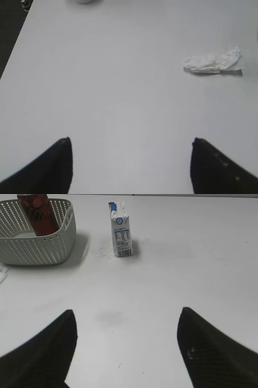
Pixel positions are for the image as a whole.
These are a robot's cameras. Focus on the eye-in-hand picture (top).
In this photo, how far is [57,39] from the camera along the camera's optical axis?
478 millimetres

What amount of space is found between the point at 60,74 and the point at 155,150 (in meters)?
0.224

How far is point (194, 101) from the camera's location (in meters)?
0.395

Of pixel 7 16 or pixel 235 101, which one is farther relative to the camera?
pixel 7 16

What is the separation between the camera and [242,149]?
0.351 m

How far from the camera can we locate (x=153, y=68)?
43.3 centimetres

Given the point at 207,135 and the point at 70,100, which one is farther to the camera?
the point at 70,100

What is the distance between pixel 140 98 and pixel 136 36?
0.488 ft

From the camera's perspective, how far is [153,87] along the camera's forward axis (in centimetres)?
41.3

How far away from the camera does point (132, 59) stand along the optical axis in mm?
445

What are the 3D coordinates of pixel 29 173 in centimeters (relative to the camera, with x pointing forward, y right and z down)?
(8.4, -3.6, 2.7)

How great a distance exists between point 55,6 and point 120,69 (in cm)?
23.6

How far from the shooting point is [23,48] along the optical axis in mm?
469

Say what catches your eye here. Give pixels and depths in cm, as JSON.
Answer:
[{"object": "tissue", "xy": [213, 62], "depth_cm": 41.1}]

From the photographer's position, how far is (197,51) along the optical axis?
449 mm

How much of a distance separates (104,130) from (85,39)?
0.206m

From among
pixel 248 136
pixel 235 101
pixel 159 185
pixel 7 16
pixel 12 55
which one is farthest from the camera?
pixel 7 16

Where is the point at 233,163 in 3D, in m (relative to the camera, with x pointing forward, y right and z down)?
(0.092, 0.041, 0.026)
